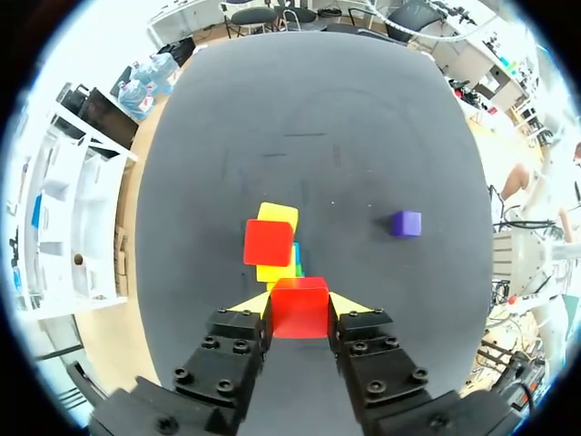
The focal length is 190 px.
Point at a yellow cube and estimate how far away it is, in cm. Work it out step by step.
Position in the image: (269, 213)
Edge pixels: (259, 208), (297, 220)
Span in the image = sqrt((297 - 259)^2 + (220 - 208)^2) = 40 px
Actual span ≈ 3.4 cm
Distance = focal length * actual span / span in the image = 190 * 3.4 / 40 = 16.1 cm
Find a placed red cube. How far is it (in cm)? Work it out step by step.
Position in the image: (267, 238)
Edge pixels: (244, 241), (291, 245)
Span in the image = sqrt((291 - 244)^2 + (245 - 241)^2) = 47 px
Actual span ≈ 3.2 cm
Distance = focal length * actual span / span in the image = 190 * 3.2 / 47 = 12.9 cm
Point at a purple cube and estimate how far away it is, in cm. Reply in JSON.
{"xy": [406, 222], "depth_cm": 21.1}
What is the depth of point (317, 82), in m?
0.278
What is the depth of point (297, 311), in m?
0.096
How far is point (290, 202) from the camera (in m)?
0.247
